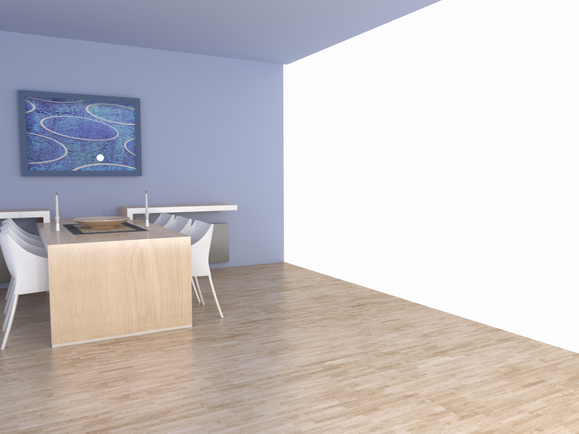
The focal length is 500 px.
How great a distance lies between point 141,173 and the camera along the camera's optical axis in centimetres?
590

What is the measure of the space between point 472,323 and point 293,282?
213cm

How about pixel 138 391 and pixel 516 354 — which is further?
pixel 516 354

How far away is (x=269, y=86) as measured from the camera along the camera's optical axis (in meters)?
6.70

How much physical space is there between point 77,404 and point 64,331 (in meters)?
1.04

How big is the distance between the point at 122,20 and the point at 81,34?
0.76m

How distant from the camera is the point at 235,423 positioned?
7.86 feet

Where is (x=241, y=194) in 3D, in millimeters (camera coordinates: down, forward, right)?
(-294, 6608, -637)

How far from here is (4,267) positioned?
17.3 ft

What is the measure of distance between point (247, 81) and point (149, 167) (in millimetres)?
1718

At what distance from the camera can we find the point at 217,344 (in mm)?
3522

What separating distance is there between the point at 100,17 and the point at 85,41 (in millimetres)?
944

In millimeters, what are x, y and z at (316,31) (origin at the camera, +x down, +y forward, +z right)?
(-1945, 5249, 281)

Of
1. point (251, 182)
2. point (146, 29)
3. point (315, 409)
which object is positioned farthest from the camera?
point (251, 182)

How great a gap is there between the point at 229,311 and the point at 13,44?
3.65 meters

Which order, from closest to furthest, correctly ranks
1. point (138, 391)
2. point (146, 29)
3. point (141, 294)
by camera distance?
1. point (138, 391)
2. point (141, 294)
3. point (146, 29)

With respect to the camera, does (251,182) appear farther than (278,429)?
Yes

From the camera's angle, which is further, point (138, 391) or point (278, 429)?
point (138, 391)

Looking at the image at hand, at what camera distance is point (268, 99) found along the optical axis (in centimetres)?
670

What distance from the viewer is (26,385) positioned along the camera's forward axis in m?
2.85

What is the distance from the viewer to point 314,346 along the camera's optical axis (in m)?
3.48

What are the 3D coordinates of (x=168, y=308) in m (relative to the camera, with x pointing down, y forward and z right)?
(0.70, 3.85, -0.93)

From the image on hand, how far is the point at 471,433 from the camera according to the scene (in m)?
2.30
